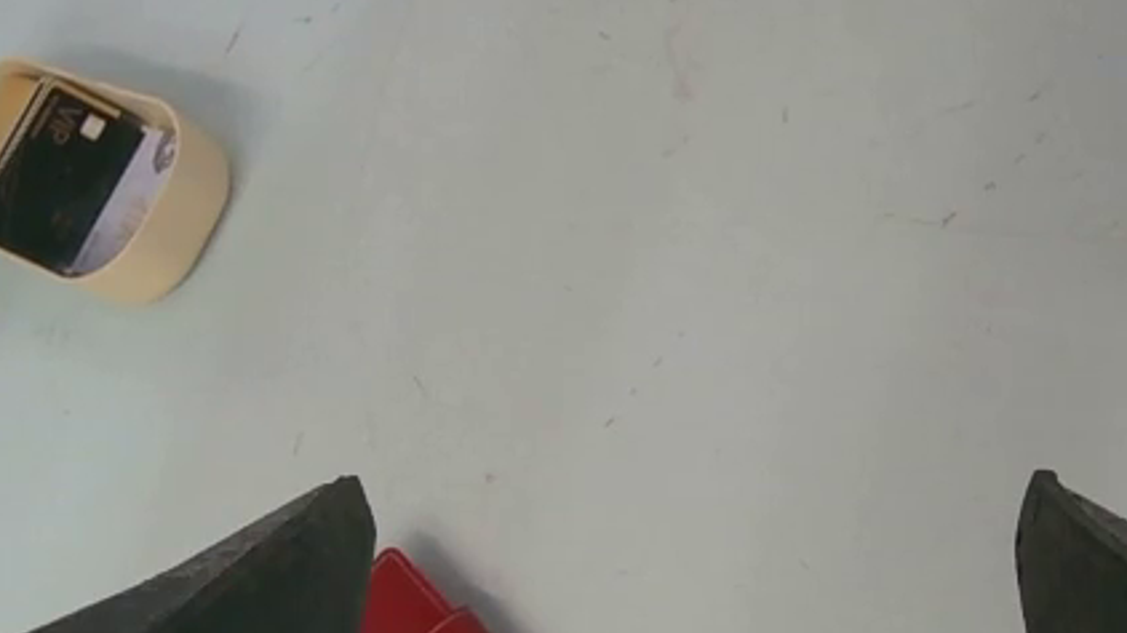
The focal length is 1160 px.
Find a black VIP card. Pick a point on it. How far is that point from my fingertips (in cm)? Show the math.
Where the fingertips would meet: at (689, 507), depth ≈ 14.9 cm
Black VIP card: at (57, 169), depth ≈ 59.5 cm
Ahead = object depth - fingertip depth = 59.5 - 14.9 = 44.6 cm
Right of the fingertips ≈ -33.3 cm
Down from the fingertips ≈ -12.5 cm
Straight-line distance = sqrt(ahead^2 + right^2 + down^2) = sqrt(44.6^2 + (-33.3)^2 + (-12.5)^2) = 57.0 cm
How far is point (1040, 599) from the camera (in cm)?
13.9
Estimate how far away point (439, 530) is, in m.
0.480
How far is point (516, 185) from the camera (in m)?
0.524
